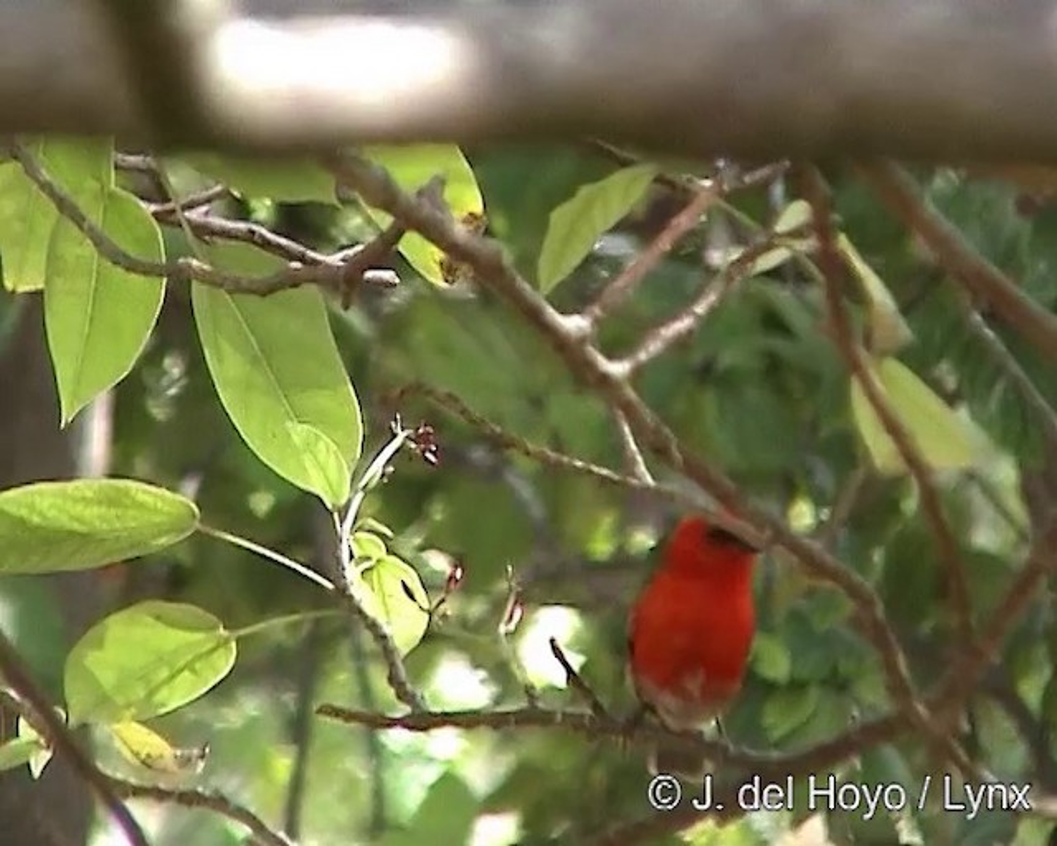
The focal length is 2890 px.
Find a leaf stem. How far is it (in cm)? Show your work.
Pixel: (268, 556)
Edge pixels: (199, 524), (334, 589)
Size in pixels = sqrt((334 - 199)**2 + (589 - 524)**2) = 150 px
Physical size ~ 6.6 cm
Depth = focal length * physical size / size in pixels = 2890 * 6.6 / 150 = 127.2 cm
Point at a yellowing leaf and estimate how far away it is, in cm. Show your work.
Pixel: (915, 418)
Edge pixels: (851, 384), (975, 460)
Size in pixels = sqrt((975 - 851)**2 + (460 - 384)**2) = 145 px
Physical size ~ 6.2 cm
Depth = focal length * physical size / size in pixels = 2890 * 6.2 / 145 = 123.6 cm
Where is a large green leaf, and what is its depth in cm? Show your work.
Pixel: (281, 377)
Edge pixels: (215, 248), (337, 496)
Size in pixels = sqrt((337 - 215)**2 + (496 - 248)**2) = 276 px
Physical size ~ 11.4 cm
Depth = focal length * physical size / size in pixels = 2890 * 11.4 / 276 = 119.4 cm
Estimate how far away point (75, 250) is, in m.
1.167
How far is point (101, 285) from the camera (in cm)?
117.1
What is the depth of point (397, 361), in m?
1.903
